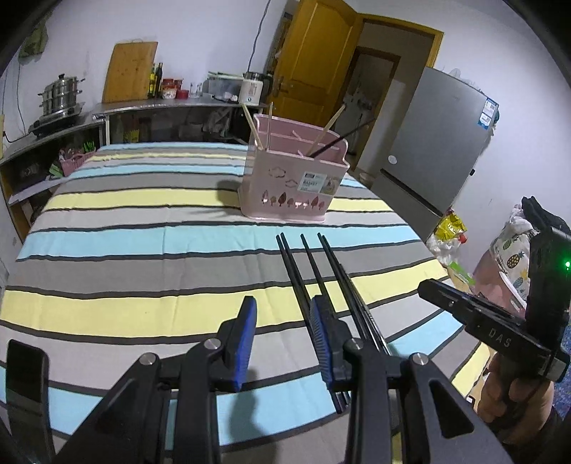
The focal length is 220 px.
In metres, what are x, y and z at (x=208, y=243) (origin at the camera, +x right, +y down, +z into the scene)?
(-0.093, -0.003, 0.265)

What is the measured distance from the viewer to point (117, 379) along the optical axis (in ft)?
0.390

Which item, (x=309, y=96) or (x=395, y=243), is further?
(x=309, y=96)

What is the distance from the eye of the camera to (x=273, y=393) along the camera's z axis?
15.9cm

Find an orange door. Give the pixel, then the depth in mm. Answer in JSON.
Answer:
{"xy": [314, 61], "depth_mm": 1316}

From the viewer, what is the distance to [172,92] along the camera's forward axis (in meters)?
1.058

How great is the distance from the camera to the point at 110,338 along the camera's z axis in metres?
0.143

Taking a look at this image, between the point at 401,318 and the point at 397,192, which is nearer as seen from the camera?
the point at 401,318

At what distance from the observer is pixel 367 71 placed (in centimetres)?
261.7

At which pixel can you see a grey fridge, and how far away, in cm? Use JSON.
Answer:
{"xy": [439, 143], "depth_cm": 87.9}

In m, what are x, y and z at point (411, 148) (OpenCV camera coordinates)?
(0.737, -0.553, 1.013)

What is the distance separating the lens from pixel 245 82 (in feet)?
3.676

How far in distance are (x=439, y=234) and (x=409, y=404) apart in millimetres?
1513

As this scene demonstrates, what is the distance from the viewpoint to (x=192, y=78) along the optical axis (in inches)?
45.76

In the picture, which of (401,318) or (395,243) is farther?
(395,243)

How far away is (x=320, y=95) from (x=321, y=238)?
1907 mm

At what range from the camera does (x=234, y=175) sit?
411 millimetres

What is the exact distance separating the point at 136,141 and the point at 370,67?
11.710ft

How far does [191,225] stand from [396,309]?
303mm
